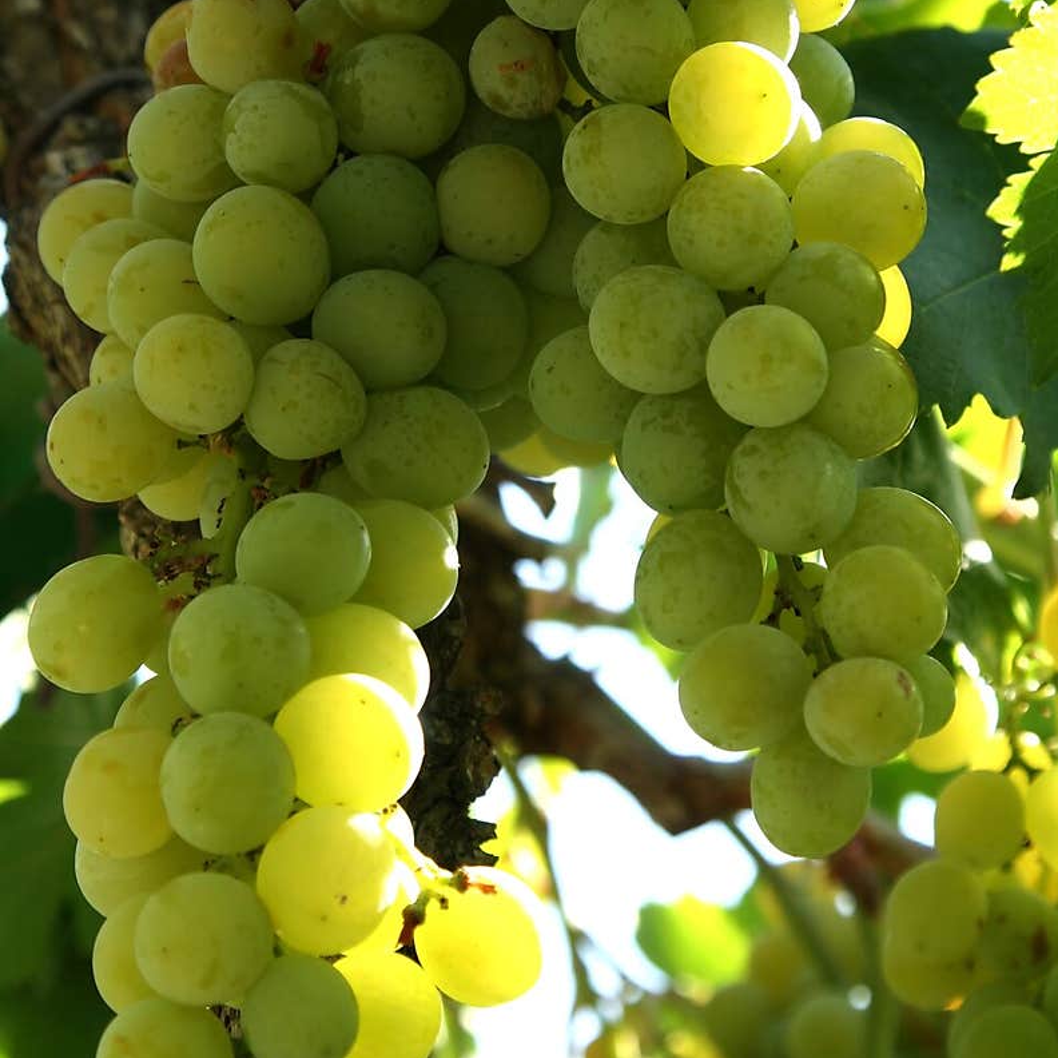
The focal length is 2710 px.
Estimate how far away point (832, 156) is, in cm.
35.0
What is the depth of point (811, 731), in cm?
31.9
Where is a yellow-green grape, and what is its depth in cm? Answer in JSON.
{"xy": [327, 879], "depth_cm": 30.7}
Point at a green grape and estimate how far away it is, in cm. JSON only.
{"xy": [480, 938], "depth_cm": 32.8}
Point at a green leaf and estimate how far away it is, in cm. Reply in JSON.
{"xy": [955, 219], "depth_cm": 44.5}
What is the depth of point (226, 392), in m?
0.33
